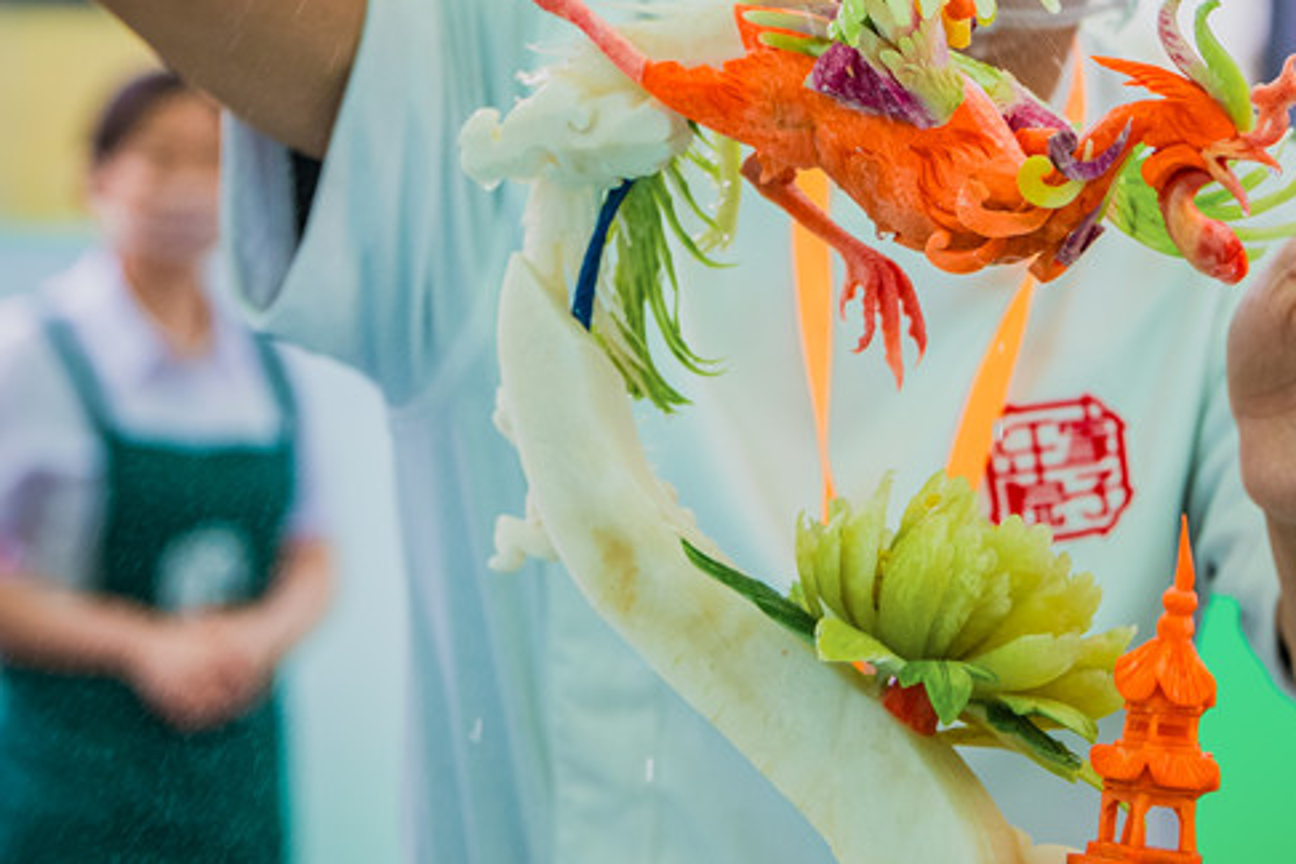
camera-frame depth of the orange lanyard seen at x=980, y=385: 1.58 m.
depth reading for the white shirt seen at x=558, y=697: 1.64 m.
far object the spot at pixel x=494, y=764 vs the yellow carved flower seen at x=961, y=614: The spot at pixel x=494, y=764.
